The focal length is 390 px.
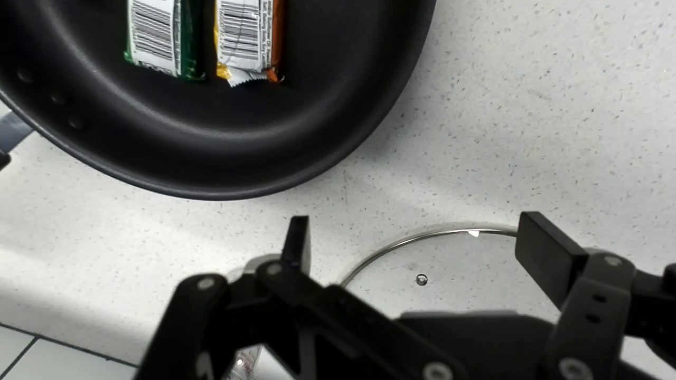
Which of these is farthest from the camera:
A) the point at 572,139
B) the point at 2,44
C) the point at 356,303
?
the point at 572,139

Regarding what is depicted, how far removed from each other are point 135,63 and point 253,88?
7.8 cm

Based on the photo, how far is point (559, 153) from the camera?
0.960 feet

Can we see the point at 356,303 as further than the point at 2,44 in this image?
No

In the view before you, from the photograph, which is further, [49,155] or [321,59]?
[49,155]

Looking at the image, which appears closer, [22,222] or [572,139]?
[572,139]

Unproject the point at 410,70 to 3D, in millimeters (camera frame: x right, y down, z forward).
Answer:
(38, -64, 214)

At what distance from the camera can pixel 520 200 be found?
0.315 m

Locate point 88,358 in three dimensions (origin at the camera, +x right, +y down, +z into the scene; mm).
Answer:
(-298, 204, 455)

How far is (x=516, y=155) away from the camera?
0.971 feet

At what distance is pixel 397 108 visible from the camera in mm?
285

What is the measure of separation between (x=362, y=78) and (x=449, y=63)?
0.204ft

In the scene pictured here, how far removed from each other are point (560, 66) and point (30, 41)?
35.4cm

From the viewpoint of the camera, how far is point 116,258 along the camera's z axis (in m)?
0.383

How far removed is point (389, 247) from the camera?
0.348 metres

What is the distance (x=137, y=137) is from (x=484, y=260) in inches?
11.99

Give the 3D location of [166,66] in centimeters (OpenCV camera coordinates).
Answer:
(-11.6, -7.9, 25.5)

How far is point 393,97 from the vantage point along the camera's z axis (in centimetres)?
22.4

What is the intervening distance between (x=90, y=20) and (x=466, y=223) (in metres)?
0.321

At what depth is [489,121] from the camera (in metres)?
0.284

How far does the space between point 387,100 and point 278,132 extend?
0.097m

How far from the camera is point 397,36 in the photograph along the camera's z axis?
228mm

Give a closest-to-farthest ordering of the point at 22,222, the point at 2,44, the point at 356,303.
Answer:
the point at 356,303 → the point at 2,44 → the point at 22,222
